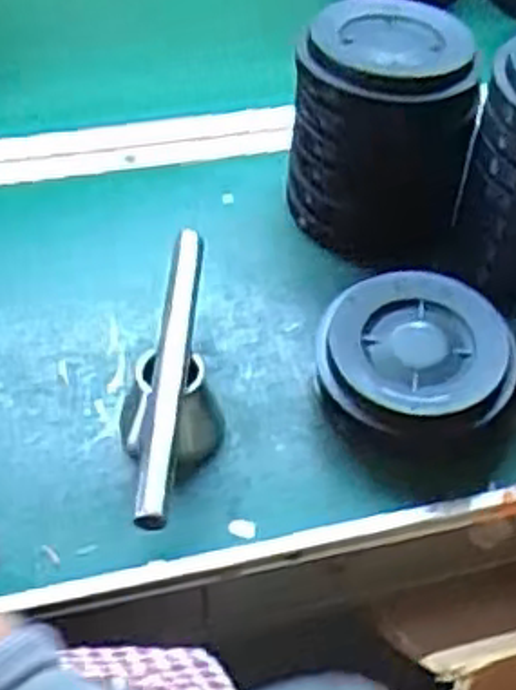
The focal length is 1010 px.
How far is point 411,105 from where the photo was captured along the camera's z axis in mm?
660

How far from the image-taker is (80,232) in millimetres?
735

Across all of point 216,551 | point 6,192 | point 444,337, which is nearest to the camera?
point 216,551

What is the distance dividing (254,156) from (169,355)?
0.24m

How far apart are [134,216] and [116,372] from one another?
0.477 ft

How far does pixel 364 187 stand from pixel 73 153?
0.720 ft

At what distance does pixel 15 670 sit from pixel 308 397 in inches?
14.38

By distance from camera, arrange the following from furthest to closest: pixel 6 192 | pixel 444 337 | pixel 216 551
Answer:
pixel 6 192
pixel 444 337
pixel 216 551

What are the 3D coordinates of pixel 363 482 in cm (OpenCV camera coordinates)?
(6.3, 8.2, 59.6)

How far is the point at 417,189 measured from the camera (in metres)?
0.70

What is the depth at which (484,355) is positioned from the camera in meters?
0.61

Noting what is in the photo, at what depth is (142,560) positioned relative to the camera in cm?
56.2

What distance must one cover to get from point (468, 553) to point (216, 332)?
24.1 centimetres

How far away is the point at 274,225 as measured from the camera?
742mm

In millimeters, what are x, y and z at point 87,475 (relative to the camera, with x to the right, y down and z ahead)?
(-99, 76, 591)

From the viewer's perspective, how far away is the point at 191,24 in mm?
1413

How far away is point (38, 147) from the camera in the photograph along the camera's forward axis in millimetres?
770

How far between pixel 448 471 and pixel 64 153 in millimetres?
371

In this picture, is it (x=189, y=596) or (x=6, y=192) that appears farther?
(x=6, y=192)

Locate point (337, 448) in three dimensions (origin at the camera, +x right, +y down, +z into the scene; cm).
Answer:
(4.9, 6.3, 61.1)

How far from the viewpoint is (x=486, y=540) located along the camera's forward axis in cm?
61.5

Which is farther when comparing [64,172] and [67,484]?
[64,172]
